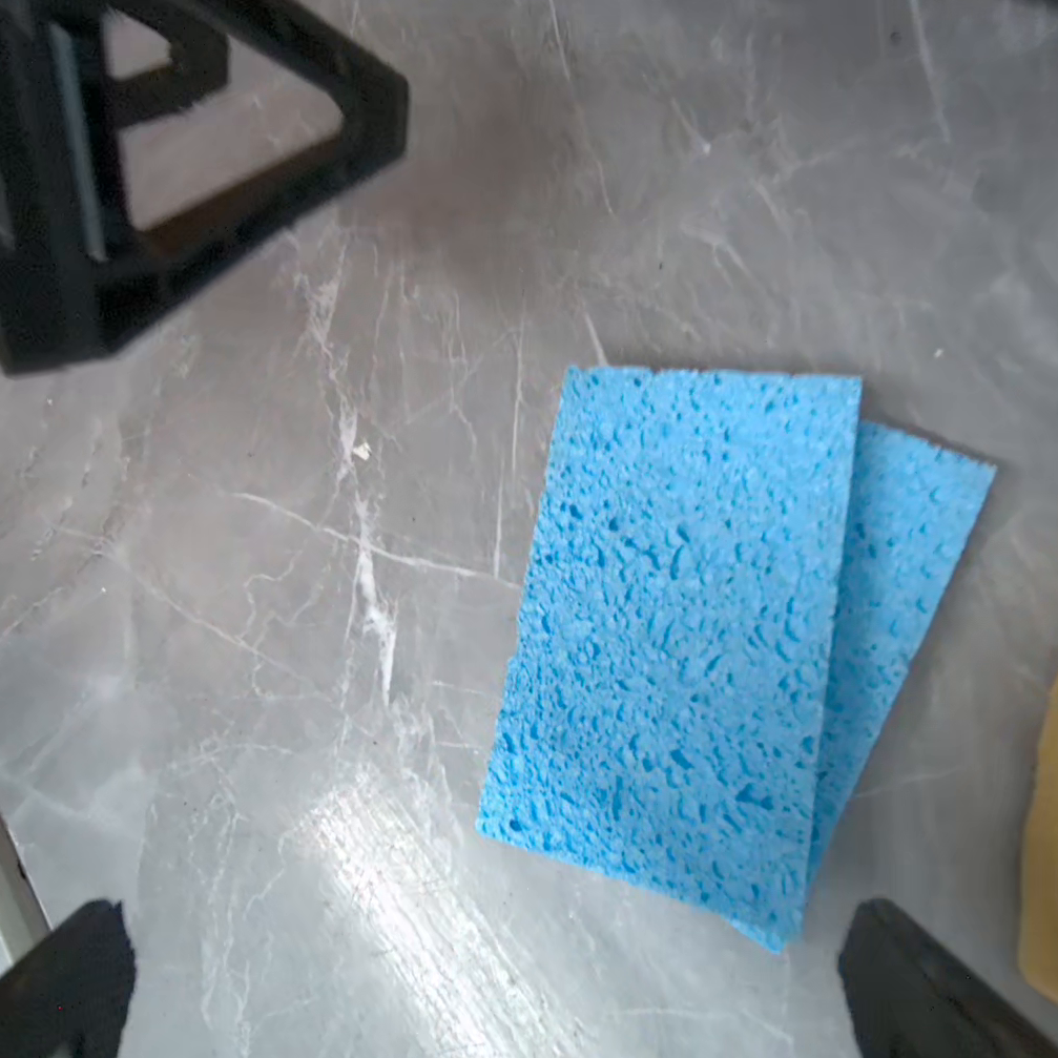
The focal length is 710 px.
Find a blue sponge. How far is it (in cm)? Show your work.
Position in the image: (656, 756)
Edges: (637, 883), (725, 373)
Size in pixels = √((725 − 637)² + (883 − 373)²) = 518 px
Actual size ≈ 12.0 cm
Distance = focal length × actual size / size in pixels = 710 × 12.0 / 518 = 16.4 cm
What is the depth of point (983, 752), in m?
0.168
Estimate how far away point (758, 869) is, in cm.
15.3
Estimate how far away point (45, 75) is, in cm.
9.4
